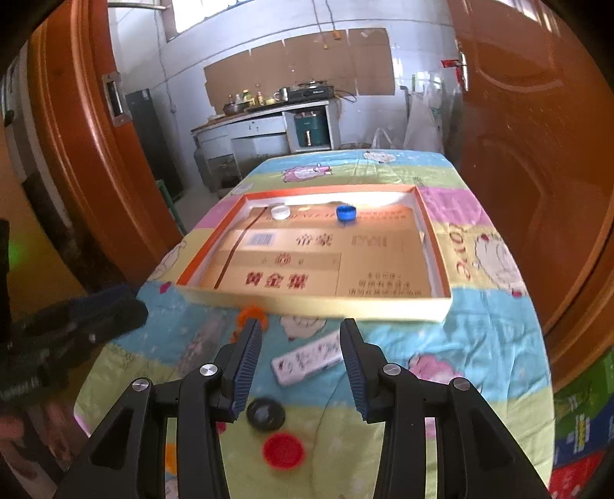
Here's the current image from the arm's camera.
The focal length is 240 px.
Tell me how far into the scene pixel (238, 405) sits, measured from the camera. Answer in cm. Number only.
6.9

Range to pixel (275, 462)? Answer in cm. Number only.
12.7

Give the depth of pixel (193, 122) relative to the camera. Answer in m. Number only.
2.116

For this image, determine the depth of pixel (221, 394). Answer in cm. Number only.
6.9

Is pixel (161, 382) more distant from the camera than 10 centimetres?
yes

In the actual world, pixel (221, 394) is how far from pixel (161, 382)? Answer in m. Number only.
0.193

